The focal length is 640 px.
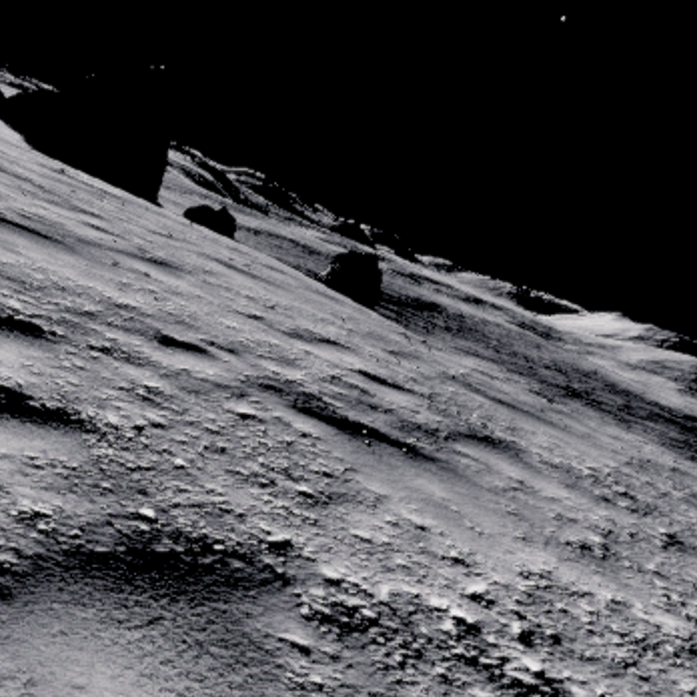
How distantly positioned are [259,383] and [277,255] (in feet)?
200

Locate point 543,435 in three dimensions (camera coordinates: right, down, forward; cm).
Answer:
(200, 96, 709)

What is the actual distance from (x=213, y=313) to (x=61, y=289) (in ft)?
5.41

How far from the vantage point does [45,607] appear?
1.51 meters

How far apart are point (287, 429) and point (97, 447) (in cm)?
140

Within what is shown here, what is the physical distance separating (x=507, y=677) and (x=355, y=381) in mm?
3637

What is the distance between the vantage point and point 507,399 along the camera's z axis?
848 centimetres

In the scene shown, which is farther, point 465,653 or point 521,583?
point 521,583

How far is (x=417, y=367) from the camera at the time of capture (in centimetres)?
763

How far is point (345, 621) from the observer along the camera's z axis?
209 centimetres

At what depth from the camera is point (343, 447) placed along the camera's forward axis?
383 centimetres

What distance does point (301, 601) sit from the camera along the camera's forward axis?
6.83ft

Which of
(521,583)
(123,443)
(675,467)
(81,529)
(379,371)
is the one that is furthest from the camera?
(675,467)

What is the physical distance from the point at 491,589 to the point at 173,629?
5.42 feet

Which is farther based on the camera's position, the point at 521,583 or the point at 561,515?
the point at 561,515

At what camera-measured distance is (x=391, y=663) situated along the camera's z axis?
6.49 feet

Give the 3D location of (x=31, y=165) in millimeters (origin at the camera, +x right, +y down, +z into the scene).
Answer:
(-5715, -3276, 11359)

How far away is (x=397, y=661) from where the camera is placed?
6.57 feet

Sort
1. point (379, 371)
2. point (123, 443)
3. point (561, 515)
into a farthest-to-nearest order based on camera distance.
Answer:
point (379, 371) → point (561, 515) → point (123, 443)

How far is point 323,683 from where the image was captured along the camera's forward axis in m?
1.73

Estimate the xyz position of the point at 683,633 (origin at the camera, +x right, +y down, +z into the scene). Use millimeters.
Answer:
(1652, 1442, 3342)

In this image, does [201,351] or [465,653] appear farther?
[201,351]

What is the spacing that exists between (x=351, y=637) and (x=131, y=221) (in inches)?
351
